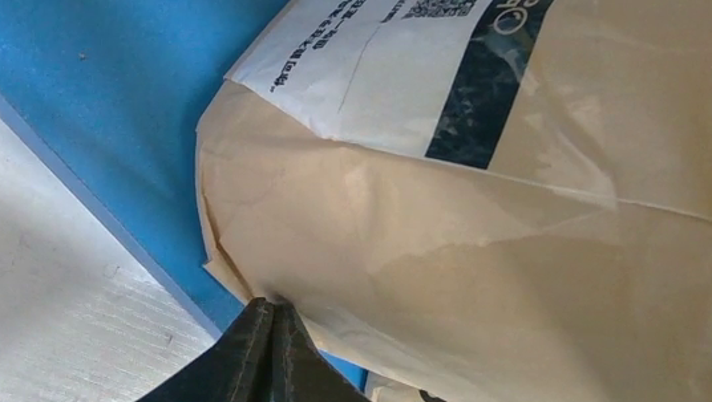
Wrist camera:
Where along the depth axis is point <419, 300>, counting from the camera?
10.2cm
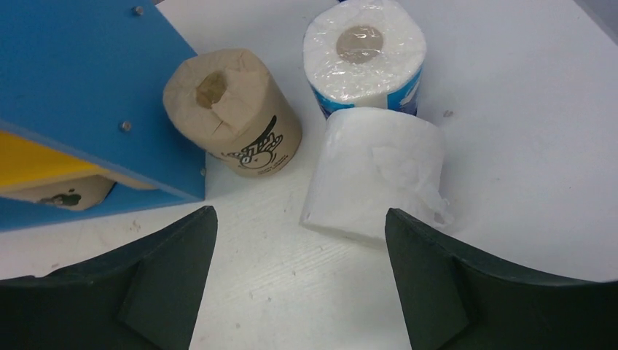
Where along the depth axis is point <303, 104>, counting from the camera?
39.1cm
